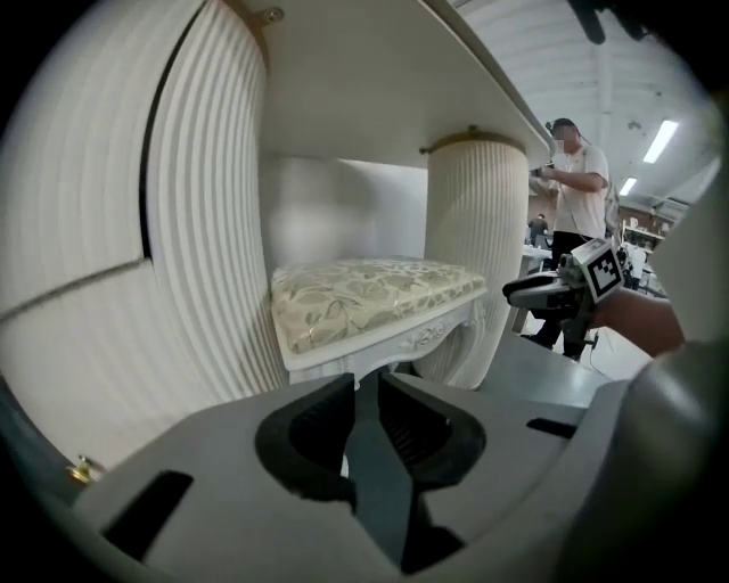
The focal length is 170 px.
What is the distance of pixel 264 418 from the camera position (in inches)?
2.22

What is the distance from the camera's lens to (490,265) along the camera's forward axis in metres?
0.34

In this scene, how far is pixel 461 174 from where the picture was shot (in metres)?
0.31

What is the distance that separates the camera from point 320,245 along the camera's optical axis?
588mm

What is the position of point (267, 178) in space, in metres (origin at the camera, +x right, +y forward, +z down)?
(-0.298, 0.425, -0.338)

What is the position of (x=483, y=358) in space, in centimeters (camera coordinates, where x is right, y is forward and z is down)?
(33.1, 40.9, 19.3)

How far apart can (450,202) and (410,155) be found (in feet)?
0.81

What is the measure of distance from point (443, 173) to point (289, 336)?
0.46 metres

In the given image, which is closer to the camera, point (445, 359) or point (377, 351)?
point (377, 351)

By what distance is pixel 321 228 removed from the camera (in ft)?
1.87

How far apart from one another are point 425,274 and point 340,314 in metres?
0.14

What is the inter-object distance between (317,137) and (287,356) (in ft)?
1.65

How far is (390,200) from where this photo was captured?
651mm

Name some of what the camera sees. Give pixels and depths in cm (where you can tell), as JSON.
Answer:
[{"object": "person", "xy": [574, 193]}, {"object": "stool", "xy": [366, 289], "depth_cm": 17.1}]

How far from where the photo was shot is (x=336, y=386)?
8.8 centimetres

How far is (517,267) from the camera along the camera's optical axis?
33.4 centimetres

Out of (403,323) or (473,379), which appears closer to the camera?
(403,323)

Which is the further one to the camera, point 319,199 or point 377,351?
point 319,199
